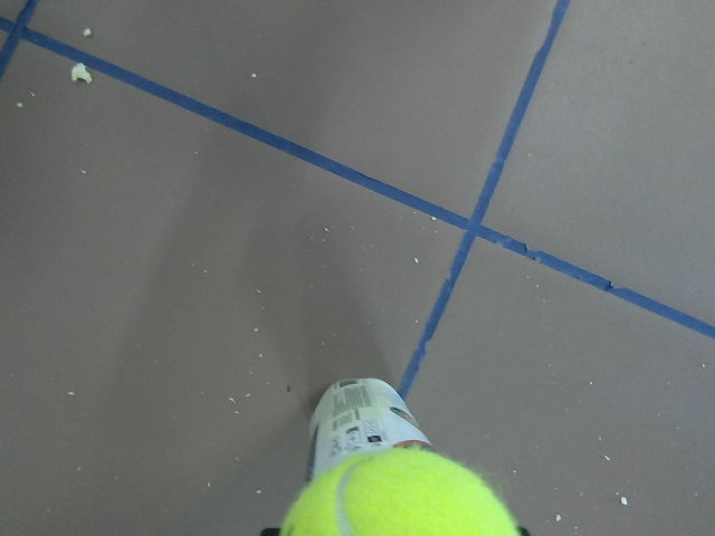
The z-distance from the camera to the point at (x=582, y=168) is 17 inches.
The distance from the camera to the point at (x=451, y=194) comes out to 17 inches.
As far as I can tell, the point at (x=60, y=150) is 16 inches from the camera.
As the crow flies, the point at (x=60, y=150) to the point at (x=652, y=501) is 22 inches.
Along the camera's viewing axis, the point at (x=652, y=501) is 17 inches out.
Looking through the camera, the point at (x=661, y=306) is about 17 inches away.
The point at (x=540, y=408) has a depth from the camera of 17 inches.
